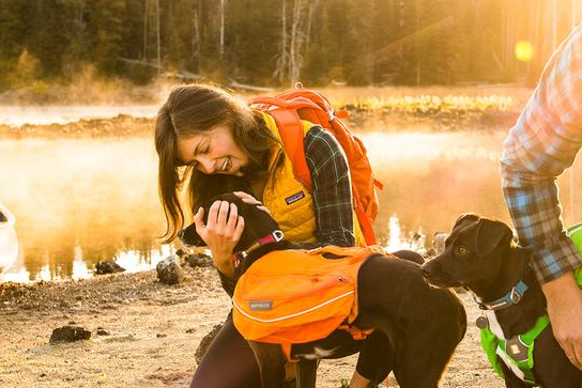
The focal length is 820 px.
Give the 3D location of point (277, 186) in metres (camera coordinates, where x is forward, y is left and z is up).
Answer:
(4.11, 0.07, 0.04)

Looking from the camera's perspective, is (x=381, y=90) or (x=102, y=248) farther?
(x=381, y=90)

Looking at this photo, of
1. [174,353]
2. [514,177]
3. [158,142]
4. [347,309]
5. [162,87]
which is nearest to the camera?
[514,177]

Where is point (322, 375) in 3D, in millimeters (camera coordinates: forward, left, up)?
(4960, -192, -1104)

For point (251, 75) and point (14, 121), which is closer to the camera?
point (14, 121)

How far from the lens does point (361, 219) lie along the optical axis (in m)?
4.40

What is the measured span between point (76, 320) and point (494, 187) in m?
9.61

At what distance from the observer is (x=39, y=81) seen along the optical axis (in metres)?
47.3

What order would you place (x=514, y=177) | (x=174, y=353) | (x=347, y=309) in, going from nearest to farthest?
(x=514, y=177) → (x=347, y=309) → (x=174, y=353)

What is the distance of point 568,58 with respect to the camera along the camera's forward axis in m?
2.66

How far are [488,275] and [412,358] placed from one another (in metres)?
0.52

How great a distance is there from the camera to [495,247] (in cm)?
311

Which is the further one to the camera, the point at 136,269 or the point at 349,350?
the point at 136,269

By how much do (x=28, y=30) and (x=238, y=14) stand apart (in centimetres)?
1346

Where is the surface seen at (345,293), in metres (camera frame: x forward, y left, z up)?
(3.39, -0.22, -0.41)

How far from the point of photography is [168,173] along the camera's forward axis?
4.06 m

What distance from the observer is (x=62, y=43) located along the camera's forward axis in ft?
175

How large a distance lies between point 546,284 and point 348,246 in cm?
136

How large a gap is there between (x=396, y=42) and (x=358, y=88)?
10383 millimetres

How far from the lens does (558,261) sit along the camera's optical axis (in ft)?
9.45

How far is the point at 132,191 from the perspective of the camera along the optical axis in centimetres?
1549

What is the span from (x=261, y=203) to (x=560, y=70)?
1638 millimetres

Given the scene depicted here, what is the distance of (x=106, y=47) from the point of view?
169 ft
